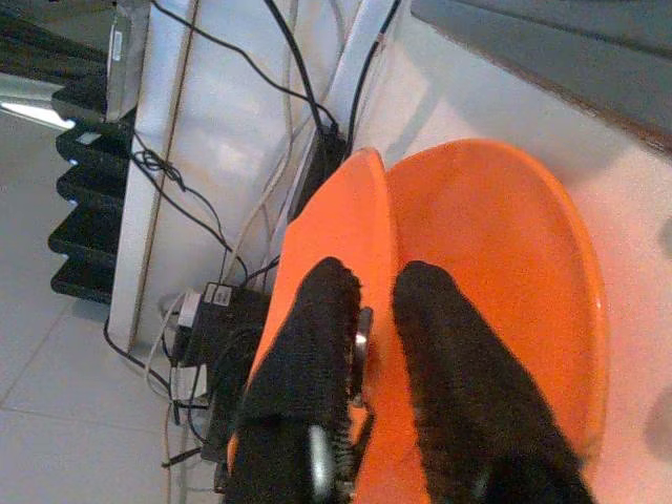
camera depth of the surface at (118, 103) (meters):
0.443
farther one between the surface at (76, 440) and the surface at (459, 122):
surface at (76, 440)
distance from camera to the surface at (449, 302) (meters):
0.079
the surface at (205, 243) camera depth (meters):
0.619
sensor-to-surface at (126, 413) distance (meters):
0.644
depth of the surface at (103, 246) (meters):
0.653
